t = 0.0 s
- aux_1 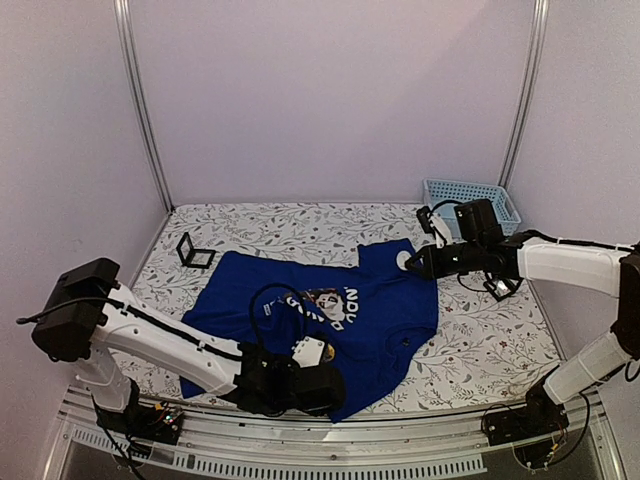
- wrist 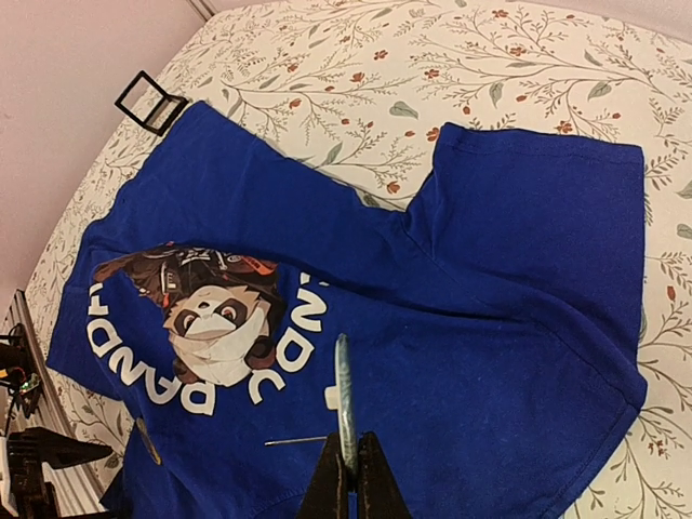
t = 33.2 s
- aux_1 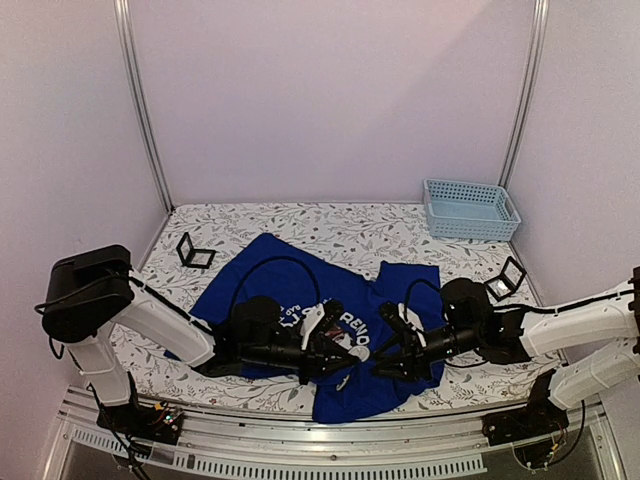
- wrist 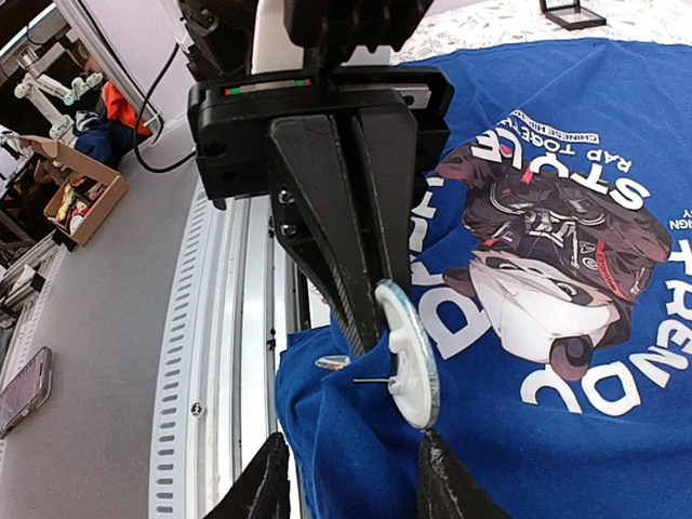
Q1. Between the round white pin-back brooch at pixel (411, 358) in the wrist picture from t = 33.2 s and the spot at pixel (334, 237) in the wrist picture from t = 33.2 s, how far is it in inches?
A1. 1.5

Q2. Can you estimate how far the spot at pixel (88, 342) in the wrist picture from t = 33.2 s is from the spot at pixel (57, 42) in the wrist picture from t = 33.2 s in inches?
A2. 26.6

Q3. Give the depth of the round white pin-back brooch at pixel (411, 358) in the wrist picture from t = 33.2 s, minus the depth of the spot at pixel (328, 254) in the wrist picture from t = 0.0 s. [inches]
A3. -7.6

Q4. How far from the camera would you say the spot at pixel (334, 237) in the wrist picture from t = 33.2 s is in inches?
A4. 4.0

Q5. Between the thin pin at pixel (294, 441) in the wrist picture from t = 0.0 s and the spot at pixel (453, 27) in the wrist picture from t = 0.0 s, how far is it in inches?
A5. 16.6

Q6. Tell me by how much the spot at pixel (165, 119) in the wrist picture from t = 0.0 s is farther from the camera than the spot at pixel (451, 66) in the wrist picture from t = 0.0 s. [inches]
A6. 6.8

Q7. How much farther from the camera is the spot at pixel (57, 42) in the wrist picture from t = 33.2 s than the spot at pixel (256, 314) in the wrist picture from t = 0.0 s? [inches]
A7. 10.4

